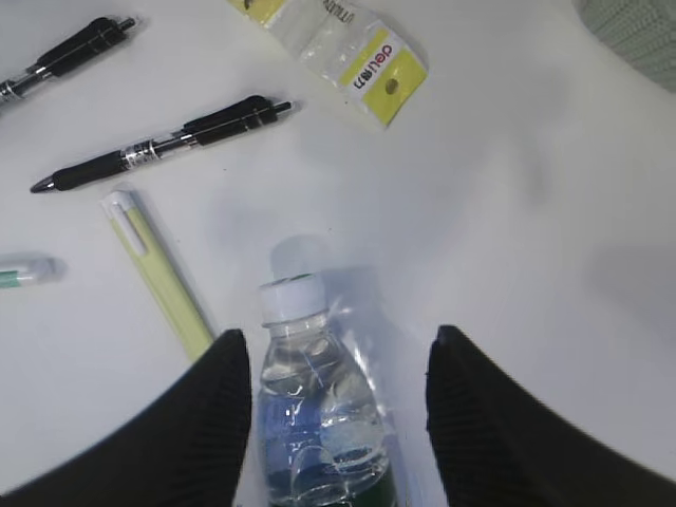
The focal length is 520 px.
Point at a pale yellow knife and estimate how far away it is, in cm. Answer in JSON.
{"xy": [160, 286], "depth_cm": 27.5}
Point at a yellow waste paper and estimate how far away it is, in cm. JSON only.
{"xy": [354, 51], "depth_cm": 25.6}
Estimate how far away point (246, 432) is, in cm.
11.3
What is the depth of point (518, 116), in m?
0.262
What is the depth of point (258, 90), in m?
0.274
